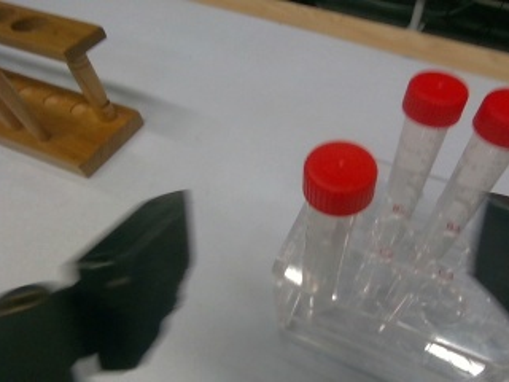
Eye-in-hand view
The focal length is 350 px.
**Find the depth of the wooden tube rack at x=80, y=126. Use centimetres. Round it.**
27 cm

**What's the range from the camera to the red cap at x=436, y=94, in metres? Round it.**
0.12 m

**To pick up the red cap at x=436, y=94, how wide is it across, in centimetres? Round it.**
2 cm

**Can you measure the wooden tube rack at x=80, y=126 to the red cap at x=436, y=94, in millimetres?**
269 mm

